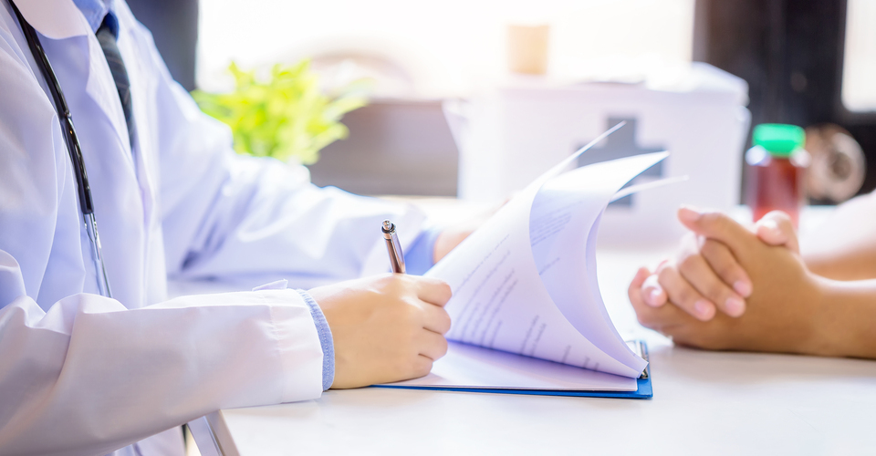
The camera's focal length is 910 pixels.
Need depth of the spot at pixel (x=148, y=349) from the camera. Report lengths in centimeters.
71.7 cm
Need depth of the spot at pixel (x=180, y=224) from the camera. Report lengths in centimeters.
124.6 cm
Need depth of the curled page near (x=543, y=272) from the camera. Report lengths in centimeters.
83.1 cm
